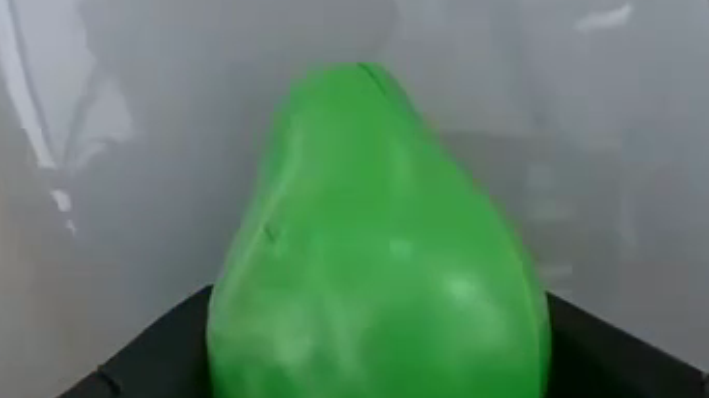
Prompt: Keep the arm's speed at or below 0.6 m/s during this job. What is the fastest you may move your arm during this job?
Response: I may move my arm at up to 0.6 m/s.

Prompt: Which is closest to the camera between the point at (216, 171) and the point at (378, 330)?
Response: the point at (378, 330)

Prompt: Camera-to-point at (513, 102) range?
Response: 0.115 m

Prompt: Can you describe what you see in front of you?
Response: A large, smooth green object, rounded and narrowing towards the top, fills the lower middle of the view. Black parts slope away on either side of it at the bottom. Behind it is a shiny grey surface with pale reflections.

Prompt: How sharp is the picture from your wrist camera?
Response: Soft and somewhat blurry.

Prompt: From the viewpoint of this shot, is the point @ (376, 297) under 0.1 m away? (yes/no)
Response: yes

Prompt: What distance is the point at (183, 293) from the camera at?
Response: 0.116 m

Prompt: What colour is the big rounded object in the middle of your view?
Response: It is bright green.

